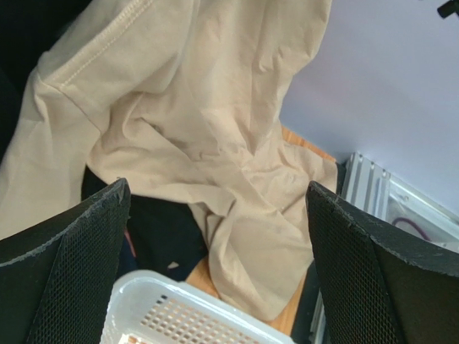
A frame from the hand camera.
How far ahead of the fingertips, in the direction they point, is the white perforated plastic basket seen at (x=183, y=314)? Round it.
3 centimetres in the pointing direction.
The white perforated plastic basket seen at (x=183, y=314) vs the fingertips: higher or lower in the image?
In the image, the white perforated plastic basket seen at (x=183, y=314) appears lower than the fingertips.
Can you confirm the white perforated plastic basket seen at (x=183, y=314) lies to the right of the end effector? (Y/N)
N
